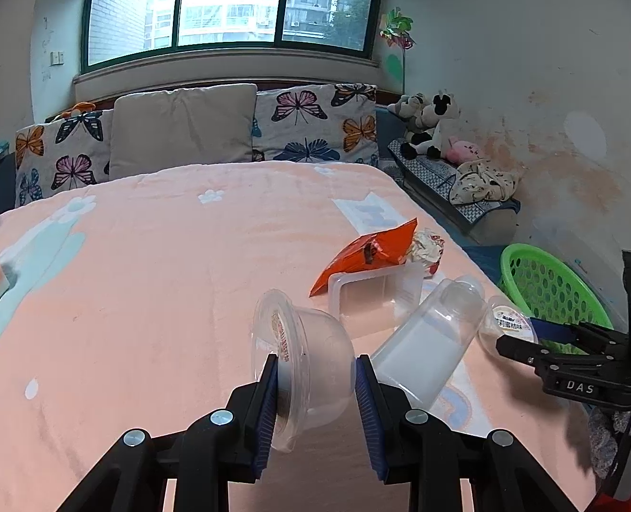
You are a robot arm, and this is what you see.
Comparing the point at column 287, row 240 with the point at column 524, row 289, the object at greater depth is the point at column 524, row 289.
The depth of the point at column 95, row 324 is 207mm.
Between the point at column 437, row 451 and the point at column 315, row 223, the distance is 333mm.
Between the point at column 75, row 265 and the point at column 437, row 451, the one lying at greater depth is the point at column 75, row 265.
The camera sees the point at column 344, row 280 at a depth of 221mm.
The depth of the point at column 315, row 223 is 375mm.
